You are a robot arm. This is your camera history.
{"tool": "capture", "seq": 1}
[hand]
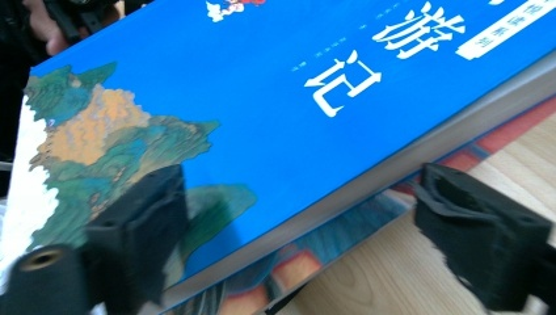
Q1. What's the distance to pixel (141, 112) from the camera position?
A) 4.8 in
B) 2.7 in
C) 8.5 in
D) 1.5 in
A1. A) 4.8 in

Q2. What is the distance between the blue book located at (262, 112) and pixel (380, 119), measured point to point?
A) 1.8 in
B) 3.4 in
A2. A) 1.8 in

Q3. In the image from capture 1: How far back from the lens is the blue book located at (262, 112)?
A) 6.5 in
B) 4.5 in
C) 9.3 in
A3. B) 4.5 in

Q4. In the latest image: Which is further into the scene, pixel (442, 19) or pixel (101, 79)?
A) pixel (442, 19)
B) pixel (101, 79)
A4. B) pixel (101, 79)

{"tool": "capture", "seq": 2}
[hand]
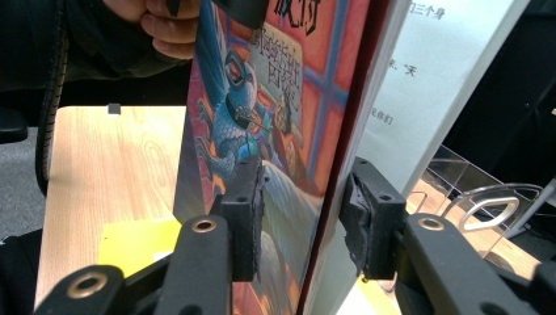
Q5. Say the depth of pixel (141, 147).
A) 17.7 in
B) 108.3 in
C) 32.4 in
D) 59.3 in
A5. A) 17.7 in

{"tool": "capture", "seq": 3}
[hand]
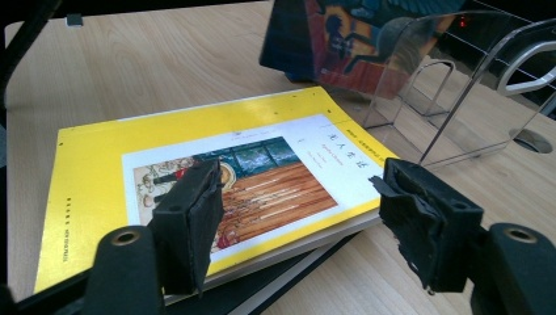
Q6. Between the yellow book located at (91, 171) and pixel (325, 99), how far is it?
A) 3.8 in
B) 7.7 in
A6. B) 7.7 in

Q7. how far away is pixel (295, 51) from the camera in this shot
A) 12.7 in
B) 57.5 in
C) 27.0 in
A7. A) 12.7 in

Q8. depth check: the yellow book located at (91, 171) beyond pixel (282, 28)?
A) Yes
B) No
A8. B) No

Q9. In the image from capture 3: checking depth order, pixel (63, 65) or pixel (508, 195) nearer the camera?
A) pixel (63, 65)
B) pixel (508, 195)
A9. B) pixel (508, 195)

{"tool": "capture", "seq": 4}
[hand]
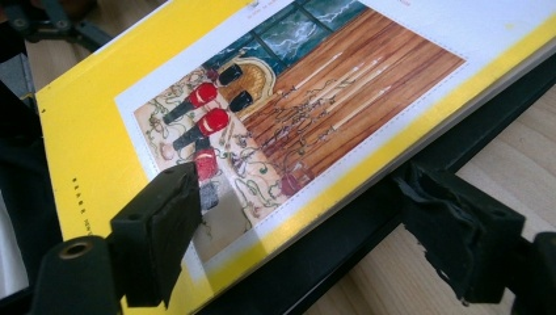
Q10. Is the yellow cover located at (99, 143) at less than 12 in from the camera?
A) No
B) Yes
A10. B) Yes

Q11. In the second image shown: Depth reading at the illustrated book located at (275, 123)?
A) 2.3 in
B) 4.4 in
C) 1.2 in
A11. B) 4.4 in

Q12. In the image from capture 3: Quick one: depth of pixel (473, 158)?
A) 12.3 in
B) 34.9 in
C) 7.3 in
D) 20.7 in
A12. A) 12.3 in

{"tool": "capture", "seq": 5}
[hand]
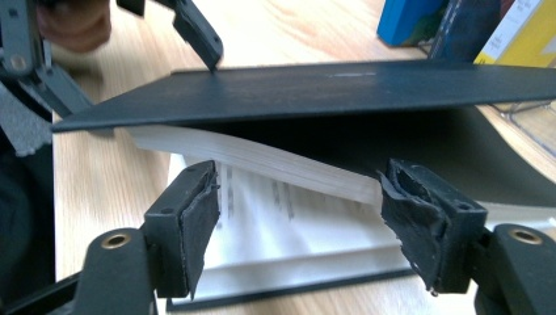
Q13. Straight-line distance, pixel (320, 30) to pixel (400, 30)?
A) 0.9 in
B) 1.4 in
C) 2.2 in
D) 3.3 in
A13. D) 3.3 in

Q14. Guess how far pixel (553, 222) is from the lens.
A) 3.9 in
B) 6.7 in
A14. B) 6.7 in

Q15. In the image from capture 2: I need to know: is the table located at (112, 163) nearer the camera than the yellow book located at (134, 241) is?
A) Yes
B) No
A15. B) No

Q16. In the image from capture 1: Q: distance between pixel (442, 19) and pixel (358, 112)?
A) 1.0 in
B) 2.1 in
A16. B) 2.1 in

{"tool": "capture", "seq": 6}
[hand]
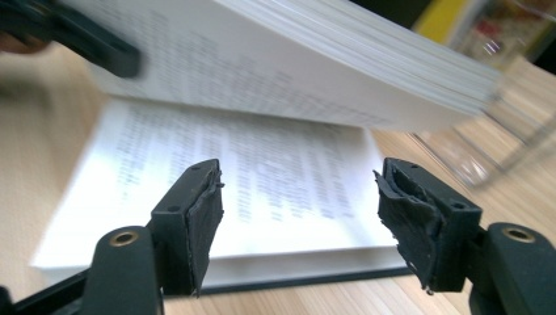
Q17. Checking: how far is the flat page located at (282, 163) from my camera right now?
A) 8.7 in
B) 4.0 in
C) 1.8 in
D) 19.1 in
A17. A) 8.7 in

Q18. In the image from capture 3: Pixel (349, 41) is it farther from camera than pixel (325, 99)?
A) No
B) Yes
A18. B) Yes

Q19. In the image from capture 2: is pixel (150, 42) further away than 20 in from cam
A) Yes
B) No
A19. B) No

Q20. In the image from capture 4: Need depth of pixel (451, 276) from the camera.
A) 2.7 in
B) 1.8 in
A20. A) 2.7 in

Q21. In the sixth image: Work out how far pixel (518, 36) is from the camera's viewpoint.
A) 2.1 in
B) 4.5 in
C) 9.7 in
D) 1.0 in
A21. C) 9.7 in

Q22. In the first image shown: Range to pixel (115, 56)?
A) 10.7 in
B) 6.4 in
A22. B) 6.4 in

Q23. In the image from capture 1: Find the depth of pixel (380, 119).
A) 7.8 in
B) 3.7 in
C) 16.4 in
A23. B) 3.7 in

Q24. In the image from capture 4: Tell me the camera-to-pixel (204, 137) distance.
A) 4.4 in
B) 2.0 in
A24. A) 4.4 in

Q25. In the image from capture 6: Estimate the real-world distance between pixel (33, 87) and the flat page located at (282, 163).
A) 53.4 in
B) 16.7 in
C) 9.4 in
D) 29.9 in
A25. C) 9.4 in

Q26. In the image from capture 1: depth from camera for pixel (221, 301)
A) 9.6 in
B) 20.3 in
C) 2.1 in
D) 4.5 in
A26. D) 4.5 in

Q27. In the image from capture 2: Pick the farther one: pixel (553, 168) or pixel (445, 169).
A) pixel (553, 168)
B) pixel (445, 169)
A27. A) pixel (553, 168)

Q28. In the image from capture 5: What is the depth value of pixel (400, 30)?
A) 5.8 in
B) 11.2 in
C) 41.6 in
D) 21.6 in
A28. B) 11.2 in

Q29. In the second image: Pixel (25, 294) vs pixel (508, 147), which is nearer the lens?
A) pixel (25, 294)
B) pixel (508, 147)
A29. A) pixel (25, 294)

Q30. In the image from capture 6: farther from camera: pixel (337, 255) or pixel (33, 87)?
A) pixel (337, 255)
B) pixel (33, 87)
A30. B) pixel (33, 87)

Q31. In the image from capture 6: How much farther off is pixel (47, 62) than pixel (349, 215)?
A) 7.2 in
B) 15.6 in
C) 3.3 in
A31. C) 3.3 in

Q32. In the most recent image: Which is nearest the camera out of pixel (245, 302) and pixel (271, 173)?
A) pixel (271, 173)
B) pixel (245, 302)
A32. B) pixel (245, 302)

